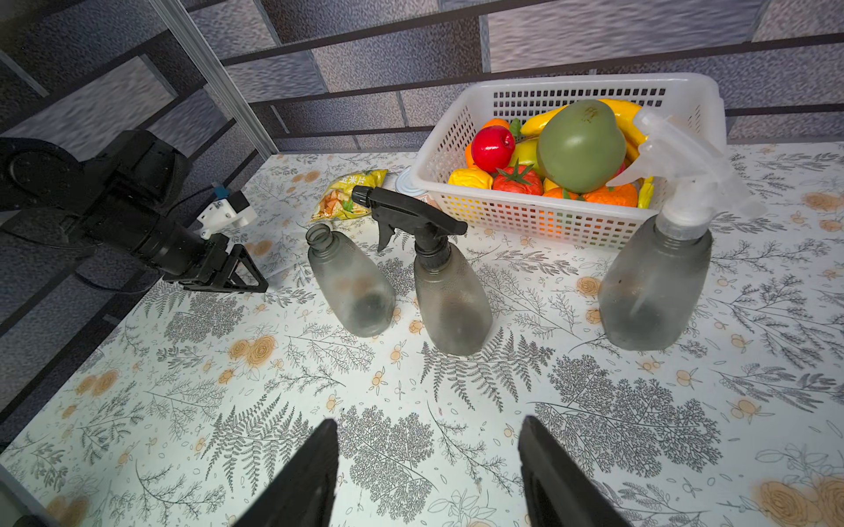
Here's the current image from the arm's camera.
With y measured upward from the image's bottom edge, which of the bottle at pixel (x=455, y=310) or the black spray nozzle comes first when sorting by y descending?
The black spray nozzle.
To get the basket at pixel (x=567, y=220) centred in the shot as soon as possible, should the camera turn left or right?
Right.
